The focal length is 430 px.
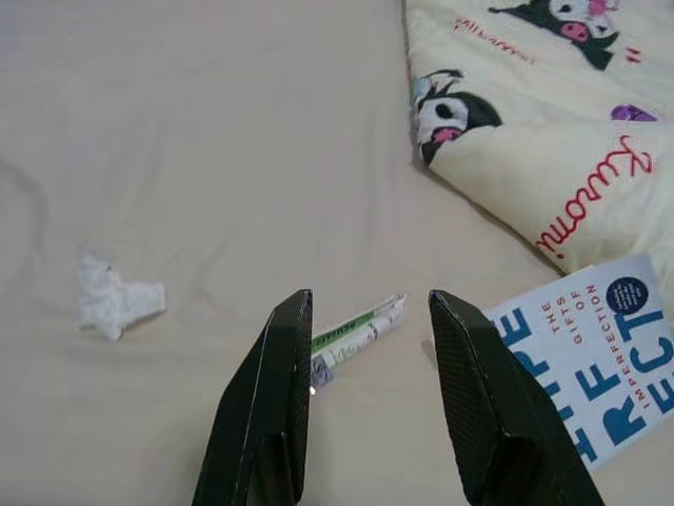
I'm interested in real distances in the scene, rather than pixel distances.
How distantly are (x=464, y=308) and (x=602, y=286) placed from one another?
1.187 ft

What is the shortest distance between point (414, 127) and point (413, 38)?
0.626 feet

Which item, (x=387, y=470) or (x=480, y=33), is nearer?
(x=387, y=470)

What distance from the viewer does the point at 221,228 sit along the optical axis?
0.44m

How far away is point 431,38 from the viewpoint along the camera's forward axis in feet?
2.12

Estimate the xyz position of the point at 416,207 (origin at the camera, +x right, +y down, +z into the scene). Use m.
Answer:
(0.091, -0.048, 0.494)

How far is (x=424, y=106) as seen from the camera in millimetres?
541

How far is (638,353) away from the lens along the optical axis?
0.39 metres

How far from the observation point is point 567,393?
1.195ft

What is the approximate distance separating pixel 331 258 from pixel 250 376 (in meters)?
0.36

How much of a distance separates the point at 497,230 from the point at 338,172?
195 mm

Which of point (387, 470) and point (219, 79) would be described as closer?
point (387, 470)

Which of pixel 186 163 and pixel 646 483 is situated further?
pixel 186 163

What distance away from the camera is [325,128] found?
0.55 metres

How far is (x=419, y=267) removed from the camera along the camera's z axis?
1.461ft

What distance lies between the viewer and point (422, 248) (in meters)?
0.46

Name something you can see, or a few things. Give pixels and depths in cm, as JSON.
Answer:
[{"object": "book", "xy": [600, 358], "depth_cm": 38.3}, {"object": "tissue", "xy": [114, 297], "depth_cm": 36.9}, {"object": "wrapper", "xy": [355, 328], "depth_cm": 38.9}]

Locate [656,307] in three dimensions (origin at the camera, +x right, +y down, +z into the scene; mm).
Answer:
(294, 54, 394)
